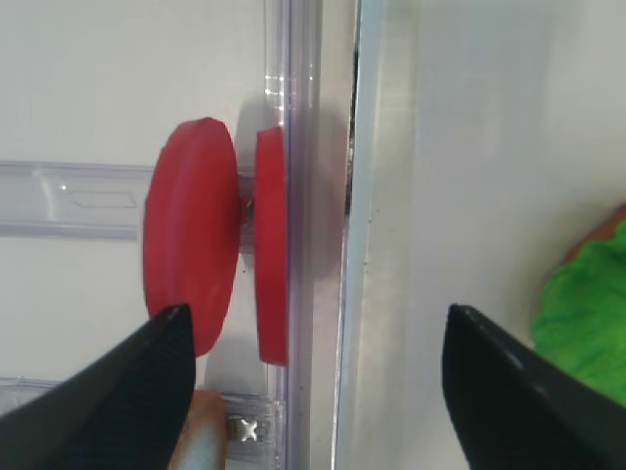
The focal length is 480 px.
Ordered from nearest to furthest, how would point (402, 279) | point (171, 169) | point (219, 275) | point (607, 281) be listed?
1. point (171, 169)
2. point (219, 275)
3. point (607, 281)
4. point (402, 279)

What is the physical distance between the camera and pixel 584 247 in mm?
185

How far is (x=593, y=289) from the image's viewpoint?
18.8 centimetres

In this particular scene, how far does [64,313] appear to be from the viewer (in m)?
0.24

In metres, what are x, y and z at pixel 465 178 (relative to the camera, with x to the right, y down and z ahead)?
(0.063, -0.014, 0.200)

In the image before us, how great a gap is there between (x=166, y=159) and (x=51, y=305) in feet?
0.48

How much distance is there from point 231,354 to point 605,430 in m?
0.19

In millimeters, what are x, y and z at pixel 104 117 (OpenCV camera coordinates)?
(-90, -41, 207)

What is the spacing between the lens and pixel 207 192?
15.0 centimetres

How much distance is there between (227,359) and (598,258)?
0.555 ft

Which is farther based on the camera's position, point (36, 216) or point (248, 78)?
point (36, 216)

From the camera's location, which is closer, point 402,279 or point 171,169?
point 171,169

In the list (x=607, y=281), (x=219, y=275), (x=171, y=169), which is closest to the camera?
(x=171, y=169)

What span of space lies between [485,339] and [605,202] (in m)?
0.14

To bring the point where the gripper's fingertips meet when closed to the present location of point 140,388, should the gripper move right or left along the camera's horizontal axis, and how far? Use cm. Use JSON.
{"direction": "left", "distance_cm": 3.3}

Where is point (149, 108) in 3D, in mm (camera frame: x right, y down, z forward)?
(-70, -44, 204)

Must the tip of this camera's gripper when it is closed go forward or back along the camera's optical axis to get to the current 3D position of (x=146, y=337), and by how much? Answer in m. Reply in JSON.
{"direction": "back", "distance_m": 0.024}

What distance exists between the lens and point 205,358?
239 mm

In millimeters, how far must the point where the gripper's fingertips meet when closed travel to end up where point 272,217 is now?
30

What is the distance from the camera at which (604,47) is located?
181mm

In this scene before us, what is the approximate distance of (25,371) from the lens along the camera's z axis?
248 millimetres

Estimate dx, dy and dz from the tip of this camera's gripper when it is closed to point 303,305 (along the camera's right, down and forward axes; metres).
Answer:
(-0.006, 0.015, 0.102)

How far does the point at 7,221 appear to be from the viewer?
225 mm

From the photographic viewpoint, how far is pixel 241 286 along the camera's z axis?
0.23 m

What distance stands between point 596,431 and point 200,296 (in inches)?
4.28

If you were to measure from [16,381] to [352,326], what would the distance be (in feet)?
0.58
